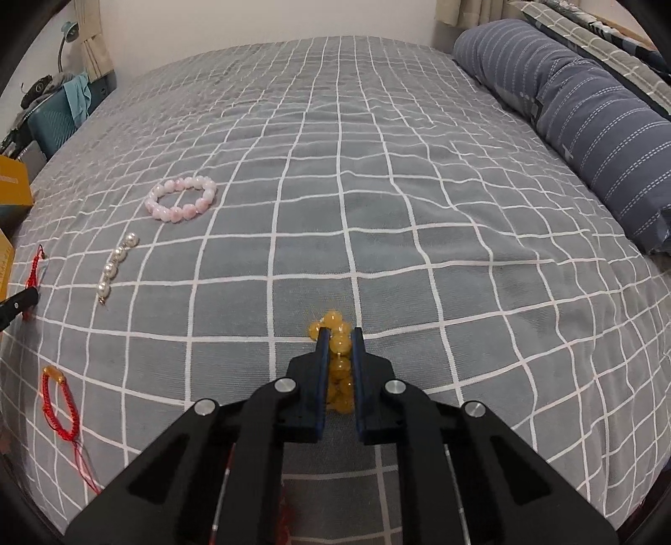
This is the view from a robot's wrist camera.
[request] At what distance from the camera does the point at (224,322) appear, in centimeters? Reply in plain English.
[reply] The point at (224,322) sits 13.4 cm from the camera.
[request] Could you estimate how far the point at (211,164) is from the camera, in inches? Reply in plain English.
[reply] The point at (211,164) lies at roughly 9.2 in from the camera.
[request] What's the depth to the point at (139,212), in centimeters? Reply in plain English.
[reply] In this image, the depth of the point at (139,212) is roughly 18.5 cm.
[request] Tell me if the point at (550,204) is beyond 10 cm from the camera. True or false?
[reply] True.
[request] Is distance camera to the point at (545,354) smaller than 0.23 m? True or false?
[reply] True.
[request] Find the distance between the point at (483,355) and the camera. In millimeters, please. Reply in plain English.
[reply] The estimated depth of the point at (483,355) from the camera is 131 mm.
